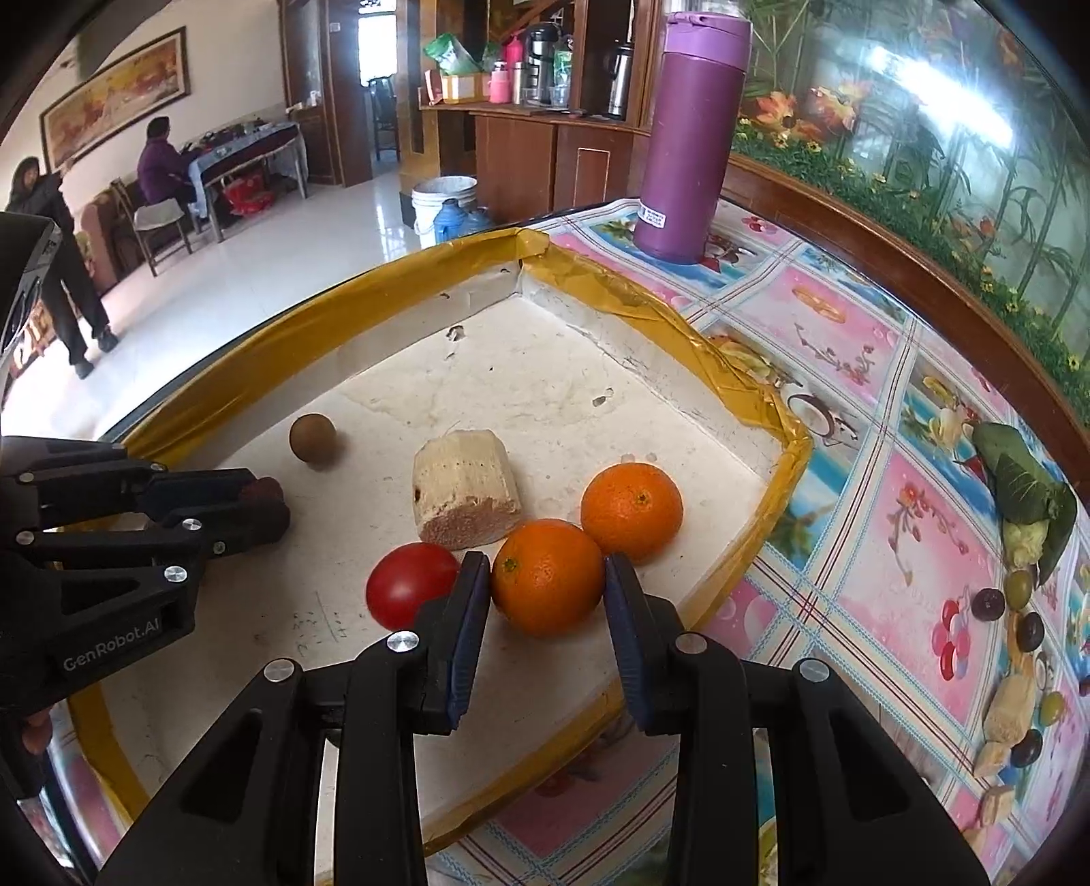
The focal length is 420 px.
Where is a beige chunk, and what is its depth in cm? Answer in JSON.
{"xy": [465, 498], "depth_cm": 12.6}
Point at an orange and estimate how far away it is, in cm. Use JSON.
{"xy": [547, 576], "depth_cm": 10.8}
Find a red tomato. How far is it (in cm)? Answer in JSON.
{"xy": [411, 593], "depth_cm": 11.3}
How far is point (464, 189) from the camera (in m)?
1.448
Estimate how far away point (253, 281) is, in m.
1.753
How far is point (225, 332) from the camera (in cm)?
147.8
